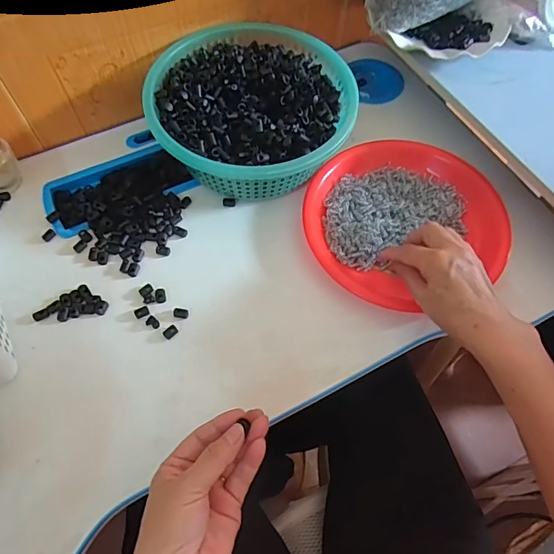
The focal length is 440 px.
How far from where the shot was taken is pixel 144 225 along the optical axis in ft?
1.718

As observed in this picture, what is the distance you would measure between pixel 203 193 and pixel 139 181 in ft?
0.272

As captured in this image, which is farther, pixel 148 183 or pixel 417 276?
pixel 148 183

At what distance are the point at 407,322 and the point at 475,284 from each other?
0.086 metres

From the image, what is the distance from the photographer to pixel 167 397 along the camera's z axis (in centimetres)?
43.3

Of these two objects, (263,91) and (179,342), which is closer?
(179,342)

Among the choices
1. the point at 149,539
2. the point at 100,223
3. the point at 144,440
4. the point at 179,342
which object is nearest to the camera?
the point at 149,539

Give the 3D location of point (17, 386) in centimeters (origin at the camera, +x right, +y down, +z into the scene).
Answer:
(-25.8, 10.9, 43.9)

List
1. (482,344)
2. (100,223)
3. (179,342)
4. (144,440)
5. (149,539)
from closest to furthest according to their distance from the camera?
(149,539) < (482,344) < (144,440) < (179,342) < (100,223)

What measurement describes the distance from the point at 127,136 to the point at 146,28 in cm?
13.8

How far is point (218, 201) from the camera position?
0.544 m

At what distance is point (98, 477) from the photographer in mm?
400

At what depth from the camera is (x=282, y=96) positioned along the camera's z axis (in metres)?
0.532

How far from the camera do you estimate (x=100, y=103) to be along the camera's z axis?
586mm

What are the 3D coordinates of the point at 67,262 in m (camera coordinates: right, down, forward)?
(-0.240, -0.017, 0.507)

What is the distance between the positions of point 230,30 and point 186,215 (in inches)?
10.23

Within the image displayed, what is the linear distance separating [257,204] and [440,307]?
0.251 meters

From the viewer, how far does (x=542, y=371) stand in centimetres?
36.0

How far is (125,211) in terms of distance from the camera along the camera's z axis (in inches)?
20.65

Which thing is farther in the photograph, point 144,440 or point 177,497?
point 144,440

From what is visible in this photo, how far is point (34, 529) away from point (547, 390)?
444 millimetres

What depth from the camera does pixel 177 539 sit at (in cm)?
29.4

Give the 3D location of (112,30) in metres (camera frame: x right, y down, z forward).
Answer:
(-0.197, -0.296, 0.529)
